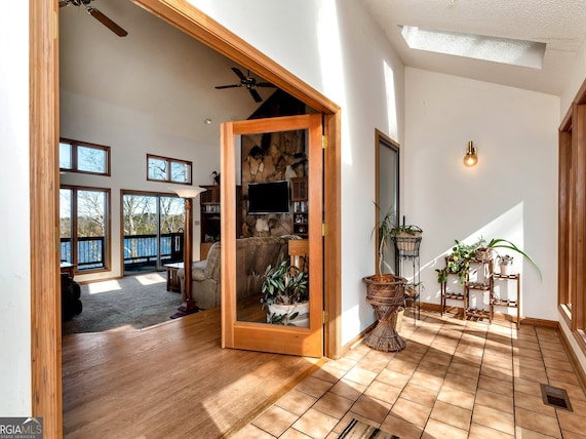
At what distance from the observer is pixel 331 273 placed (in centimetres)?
278

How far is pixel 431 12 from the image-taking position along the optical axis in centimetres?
285

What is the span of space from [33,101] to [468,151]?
4.30 m

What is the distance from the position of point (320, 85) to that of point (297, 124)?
43 centimetres

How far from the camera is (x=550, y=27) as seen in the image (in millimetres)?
2390

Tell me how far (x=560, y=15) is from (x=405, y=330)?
9.97ft

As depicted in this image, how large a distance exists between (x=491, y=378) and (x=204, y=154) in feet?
26.5

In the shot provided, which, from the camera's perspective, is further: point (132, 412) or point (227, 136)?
point (227, 136)

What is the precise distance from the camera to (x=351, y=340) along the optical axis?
10.1 ft

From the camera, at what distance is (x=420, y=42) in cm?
372

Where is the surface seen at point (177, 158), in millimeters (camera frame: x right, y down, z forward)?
(-2917, -1544, 8391)

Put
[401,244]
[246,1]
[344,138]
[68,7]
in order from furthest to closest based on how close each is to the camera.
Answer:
[68,7], [401,244], [344,138], [246,1]

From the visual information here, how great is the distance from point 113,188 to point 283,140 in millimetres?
5784

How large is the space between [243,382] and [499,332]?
9.19 ft

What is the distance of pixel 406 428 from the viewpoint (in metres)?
1.87

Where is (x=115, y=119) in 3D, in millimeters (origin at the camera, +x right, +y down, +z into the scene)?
(-3697, -2091, 6988)

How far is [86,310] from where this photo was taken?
4.88 meters

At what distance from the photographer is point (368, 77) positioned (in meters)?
3.40

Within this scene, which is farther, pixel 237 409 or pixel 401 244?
pixel 401 244

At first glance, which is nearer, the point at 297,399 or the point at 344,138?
the point at 297,399

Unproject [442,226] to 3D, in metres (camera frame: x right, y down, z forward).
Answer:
(2.01, 0.09, 4.29)

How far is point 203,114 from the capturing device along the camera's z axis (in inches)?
312

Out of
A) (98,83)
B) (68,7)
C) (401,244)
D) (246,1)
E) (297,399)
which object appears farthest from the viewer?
(98,83)
